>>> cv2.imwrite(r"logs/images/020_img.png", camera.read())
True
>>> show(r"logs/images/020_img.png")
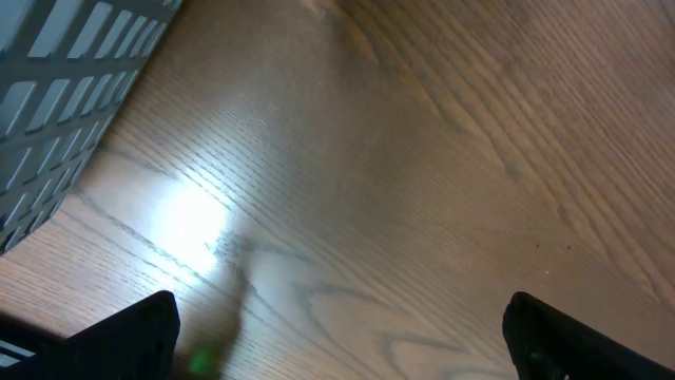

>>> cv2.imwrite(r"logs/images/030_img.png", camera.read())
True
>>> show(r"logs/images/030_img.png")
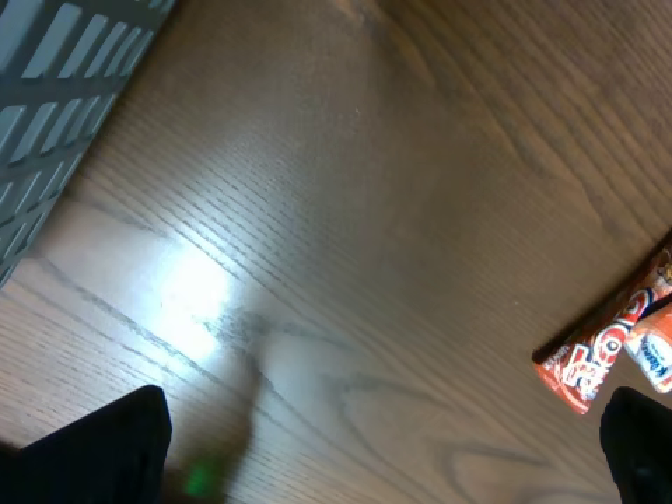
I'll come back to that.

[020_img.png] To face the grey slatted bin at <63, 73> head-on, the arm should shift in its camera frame up.
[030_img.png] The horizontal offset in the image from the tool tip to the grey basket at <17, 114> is 12 cm left.
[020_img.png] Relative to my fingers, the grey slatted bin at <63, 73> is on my left.
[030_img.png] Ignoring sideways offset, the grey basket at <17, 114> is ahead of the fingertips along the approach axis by 8 cm.
